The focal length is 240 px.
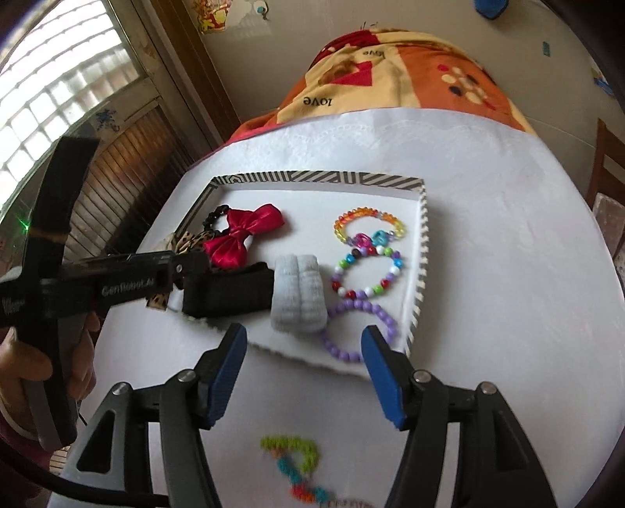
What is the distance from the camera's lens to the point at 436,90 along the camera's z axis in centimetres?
29.7

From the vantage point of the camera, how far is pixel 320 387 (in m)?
0.198

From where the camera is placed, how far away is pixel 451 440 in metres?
0.135

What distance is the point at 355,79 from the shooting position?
13.58 inches

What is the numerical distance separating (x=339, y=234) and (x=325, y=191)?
3.28 inches

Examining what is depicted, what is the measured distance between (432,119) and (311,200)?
0.241m

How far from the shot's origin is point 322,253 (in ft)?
0.899

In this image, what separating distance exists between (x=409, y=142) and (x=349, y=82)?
0.613 ft

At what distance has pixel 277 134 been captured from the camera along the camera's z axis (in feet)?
1.246

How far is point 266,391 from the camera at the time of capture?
20.7 centimetres

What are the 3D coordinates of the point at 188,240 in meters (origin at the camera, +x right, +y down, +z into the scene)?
(-0.162, -0.038, 0.314)

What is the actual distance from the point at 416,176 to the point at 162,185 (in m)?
0.601

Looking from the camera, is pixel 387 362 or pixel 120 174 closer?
pixel 387 362

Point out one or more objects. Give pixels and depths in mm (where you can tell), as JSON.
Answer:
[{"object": "lilac beaded bracelet", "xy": [359, 332]}, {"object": "rainbow beaded bracelet", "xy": [369, 224]}, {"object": "multicoloured beaded bracelet", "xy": [367, 275]}, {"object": "white table", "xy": [488, 242], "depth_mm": 223}, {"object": "black band", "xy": [230, 293]}]

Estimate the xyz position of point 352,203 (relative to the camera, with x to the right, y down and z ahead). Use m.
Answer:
(0.067, -0.082, 0.300)

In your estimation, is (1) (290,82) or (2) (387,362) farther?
(1) (290,82)

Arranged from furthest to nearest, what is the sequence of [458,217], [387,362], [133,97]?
[133,97] > [458,217] > [387,362]

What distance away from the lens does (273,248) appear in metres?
0.299
